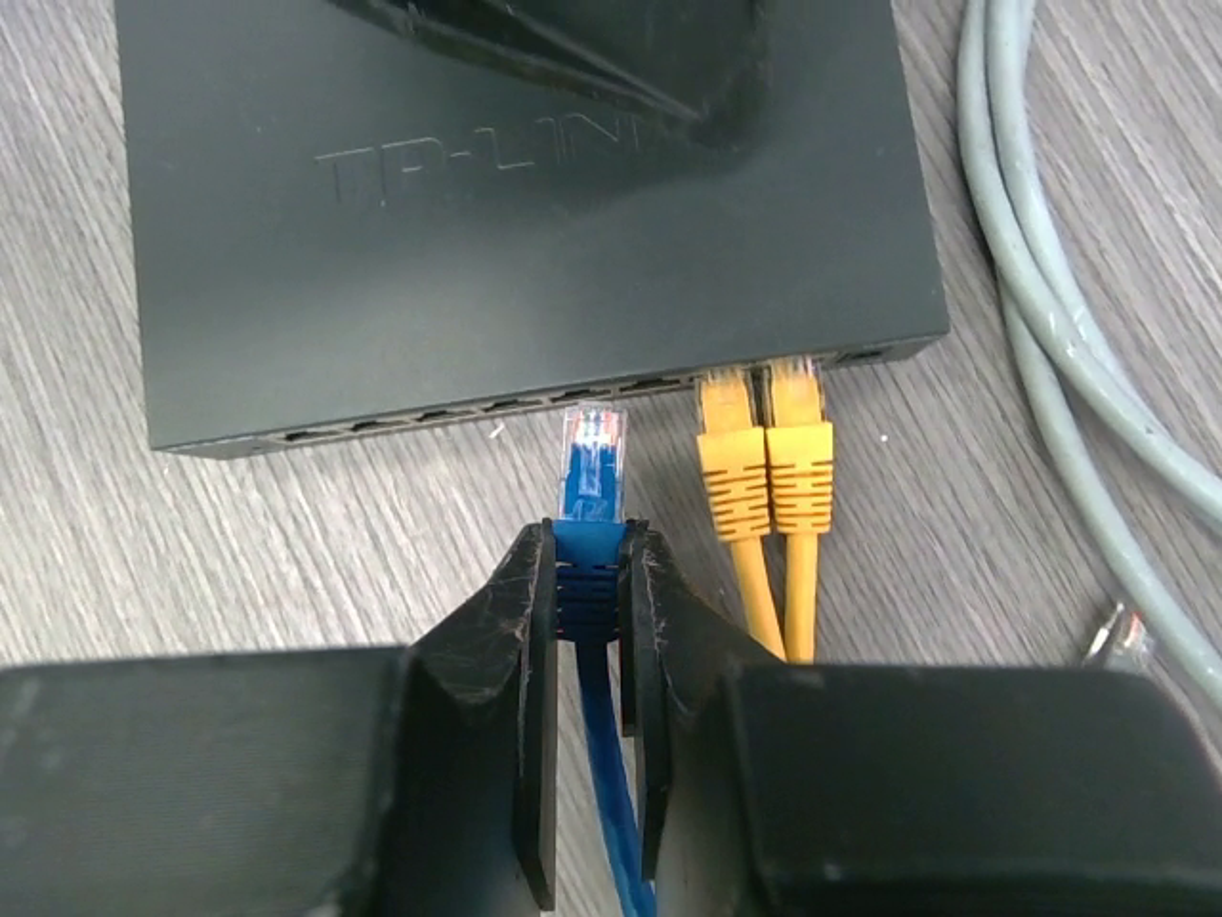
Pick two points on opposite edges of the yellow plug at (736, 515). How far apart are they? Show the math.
Physical span ≈ 1.1 cm
Edge pixels: (714, 518), (767, 513)
Span in pixels = sqrt((767 - 714)^2 + (518 - 513)^2) = 53 px
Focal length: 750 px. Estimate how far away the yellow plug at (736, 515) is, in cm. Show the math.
Depth = focal length * physical span / span in pixels = 750 * 1.1 / 53 = 15.6 cm
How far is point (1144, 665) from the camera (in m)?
0.15
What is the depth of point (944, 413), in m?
0.16
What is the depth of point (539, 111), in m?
0.15
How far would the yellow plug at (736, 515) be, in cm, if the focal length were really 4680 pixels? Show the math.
Depth = focal length * physical span / span in pixels = 4680 * 1.1 / 53 = 97.1 cm
